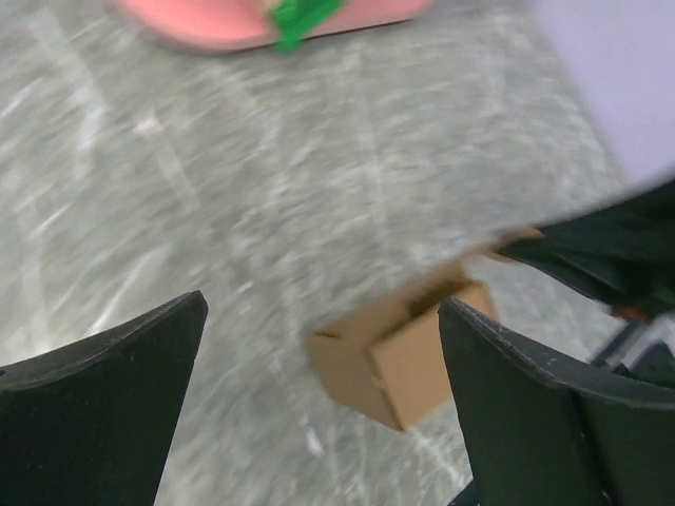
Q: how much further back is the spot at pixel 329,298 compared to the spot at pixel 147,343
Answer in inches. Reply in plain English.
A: Relative to the camera, the spot at pixel 329,298 is deeper than the spot at pixel 147,343 by 10.5 inches.
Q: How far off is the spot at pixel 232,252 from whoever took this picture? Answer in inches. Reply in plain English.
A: The photo places the spot at pixel 232,252 at a depth of 13.7 inches.
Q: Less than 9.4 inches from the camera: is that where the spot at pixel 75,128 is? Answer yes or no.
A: no
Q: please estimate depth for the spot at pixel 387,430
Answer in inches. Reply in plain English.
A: From where the picture was taken, the spot at pixel 387,430 is about 14.2 inches away.
